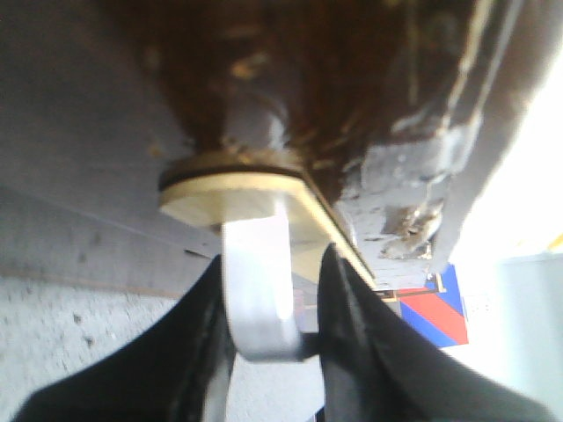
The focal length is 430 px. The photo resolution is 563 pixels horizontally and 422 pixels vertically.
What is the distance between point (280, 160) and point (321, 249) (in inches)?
2.09

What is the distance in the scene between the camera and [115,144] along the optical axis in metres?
0.073

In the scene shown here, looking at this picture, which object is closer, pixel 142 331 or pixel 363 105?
pixel 363 105

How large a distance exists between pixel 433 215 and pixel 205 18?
0.325 feet

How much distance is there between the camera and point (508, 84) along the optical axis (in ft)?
0.216

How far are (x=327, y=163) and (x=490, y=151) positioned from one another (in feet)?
0.112

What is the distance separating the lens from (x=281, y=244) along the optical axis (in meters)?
0.095

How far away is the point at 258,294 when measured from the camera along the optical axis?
9.3cm

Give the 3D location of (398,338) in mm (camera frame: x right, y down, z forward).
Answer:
(21, 27, 79)

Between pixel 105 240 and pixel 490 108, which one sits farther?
pixel 105 240

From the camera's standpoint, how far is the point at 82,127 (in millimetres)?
68

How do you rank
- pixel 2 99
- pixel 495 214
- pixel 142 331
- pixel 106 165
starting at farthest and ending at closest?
pixel 142 331 > pixel 495 214 > pixel 106 165 > pixel 2 99

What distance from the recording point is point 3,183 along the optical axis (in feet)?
0.283

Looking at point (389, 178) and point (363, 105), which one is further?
point (389, 178)

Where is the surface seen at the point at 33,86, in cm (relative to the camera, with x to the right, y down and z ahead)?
(-3.3, -1.4, 5.9)

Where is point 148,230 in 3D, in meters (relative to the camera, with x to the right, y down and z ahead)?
(-0.038, 0.011, 0.123)

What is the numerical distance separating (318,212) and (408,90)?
0.043m

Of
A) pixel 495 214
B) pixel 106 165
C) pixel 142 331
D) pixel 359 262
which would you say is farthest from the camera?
pixel 142 331

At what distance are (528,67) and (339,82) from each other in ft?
0.089

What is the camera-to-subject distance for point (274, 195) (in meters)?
0.085

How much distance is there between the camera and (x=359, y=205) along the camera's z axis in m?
0.110

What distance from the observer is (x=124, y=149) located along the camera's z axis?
0.075 metres
